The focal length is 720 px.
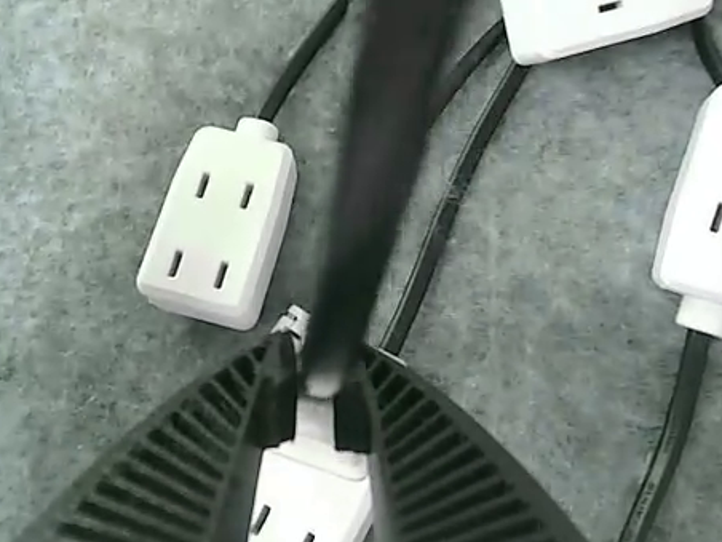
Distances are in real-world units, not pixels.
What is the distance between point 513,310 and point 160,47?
136mm

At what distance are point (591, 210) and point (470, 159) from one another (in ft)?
0.115

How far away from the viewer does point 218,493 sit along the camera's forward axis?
93 mm

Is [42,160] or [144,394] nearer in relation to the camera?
[144,394]

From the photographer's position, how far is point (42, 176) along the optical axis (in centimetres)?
22.4

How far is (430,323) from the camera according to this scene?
0.624 feet

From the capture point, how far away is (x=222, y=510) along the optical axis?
0.093 meters

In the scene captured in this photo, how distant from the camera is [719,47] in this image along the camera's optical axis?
0.628 ft

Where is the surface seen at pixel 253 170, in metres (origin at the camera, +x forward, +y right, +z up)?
(0.189, -0.028, 0.027)

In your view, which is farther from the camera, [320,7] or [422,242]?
[320,7]

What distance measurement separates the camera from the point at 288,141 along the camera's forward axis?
8.25 inches

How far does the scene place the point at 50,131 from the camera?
227 mm

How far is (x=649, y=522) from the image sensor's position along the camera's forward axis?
17.0cm

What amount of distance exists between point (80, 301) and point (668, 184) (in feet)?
0.547

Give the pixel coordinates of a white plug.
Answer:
[317,422]

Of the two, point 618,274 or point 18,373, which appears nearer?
point 618,274

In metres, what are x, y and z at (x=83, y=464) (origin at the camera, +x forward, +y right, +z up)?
(0.201, -0.076, -0.053)

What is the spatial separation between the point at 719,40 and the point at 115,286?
0.182m
